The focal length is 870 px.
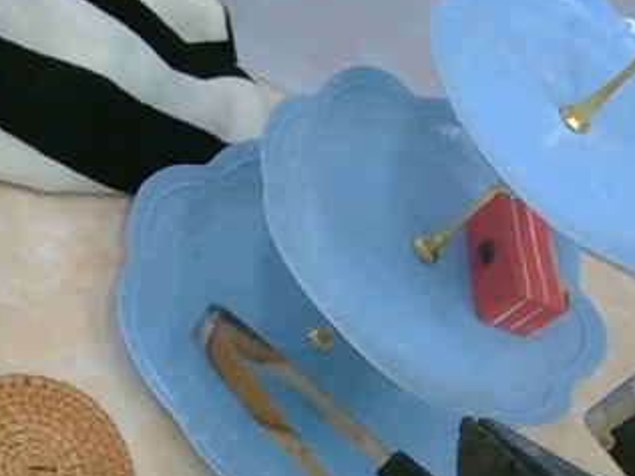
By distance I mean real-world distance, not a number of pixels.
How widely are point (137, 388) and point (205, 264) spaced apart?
93 millimetres

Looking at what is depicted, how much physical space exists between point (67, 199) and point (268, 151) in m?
0.137

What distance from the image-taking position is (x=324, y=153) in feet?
1.427

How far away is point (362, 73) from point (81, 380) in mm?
213

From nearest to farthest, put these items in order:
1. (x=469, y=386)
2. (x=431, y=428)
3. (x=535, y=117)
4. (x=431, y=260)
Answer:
(x=535, y=117) → (x=469, y=386) → (x=431, y=260) → (x=431, y=428)

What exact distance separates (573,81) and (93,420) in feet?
0.856

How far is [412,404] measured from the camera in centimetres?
52.1

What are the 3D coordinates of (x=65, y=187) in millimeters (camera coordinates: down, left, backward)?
(-27, 138, -465)

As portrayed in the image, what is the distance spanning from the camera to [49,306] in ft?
1.402

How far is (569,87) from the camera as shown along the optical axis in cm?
38.5

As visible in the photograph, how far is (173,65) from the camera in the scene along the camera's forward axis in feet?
1.776

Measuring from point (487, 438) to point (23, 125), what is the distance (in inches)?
14.43

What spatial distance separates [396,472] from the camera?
0.409 meters

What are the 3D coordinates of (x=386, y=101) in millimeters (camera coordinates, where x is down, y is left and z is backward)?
(-70, -34, -473)

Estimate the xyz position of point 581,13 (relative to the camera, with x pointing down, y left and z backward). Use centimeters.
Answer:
(-9.6, -11.2, -40.5)

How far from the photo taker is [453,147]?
0.482 meters

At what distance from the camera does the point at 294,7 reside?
63.5cm

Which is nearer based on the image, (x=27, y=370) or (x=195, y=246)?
(x=27, y=370)

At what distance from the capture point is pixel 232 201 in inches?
20.69

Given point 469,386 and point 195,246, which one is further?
point 195,246

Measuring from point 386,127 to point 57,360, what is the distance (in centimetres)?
20.8

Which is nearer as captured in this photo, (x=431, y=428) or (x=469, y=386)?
(x=469, y=386)

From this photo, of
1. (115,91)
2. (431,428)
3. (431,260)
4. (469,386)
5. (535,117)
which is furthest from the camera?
(431,428)
